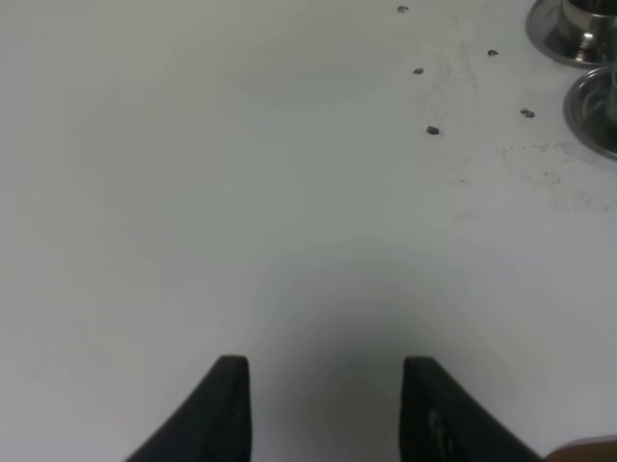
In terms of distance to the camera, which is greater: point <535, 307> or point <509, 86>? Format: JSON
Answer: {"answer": "point <509, 86>"}
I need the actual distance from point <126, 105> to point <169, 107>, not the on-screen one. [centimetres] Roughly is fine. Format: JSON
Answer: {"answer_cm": 4}
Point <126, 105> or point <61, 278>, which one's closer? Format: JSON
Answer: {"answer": "point <61, 278>"}
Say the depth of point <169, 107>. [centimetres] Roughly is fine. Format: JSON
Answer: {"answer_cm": 46}
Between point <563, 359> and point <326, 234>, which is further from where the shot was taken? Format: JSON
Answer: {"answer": "point <326, 234>"}
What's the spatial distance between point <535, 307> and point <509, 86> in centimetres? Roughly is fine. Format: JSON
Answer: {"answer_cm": 18}
